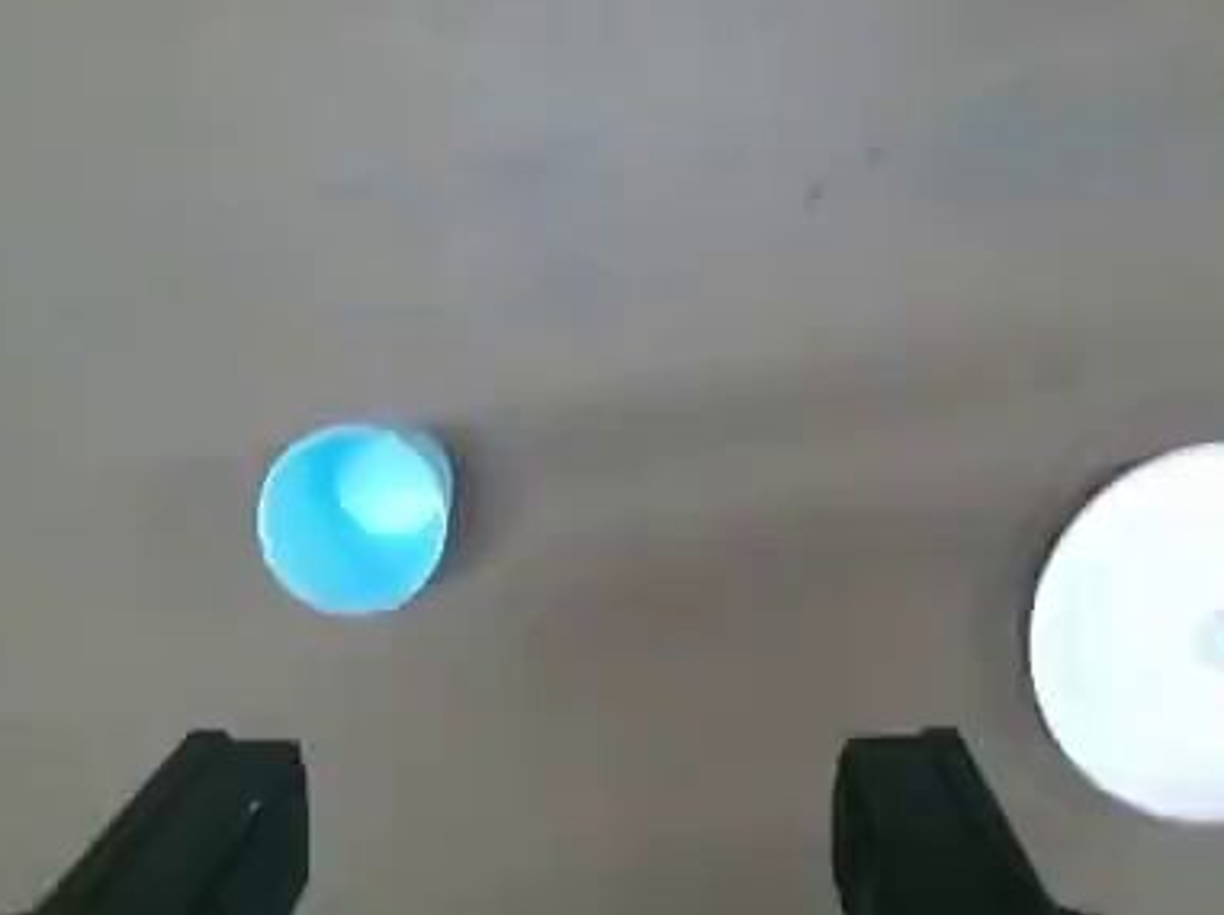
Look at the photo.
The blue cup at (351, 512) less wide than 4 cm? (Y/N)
N.
